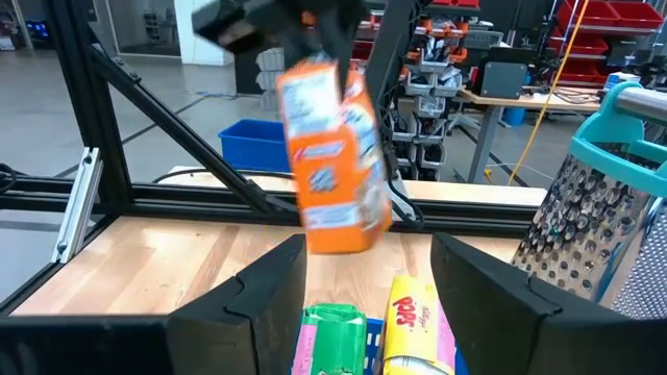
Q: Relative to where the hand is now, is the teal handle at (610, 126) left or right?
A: Right
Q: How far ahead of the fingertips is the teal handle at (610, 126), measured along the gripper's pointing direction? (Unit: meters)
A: About 0.227 meters
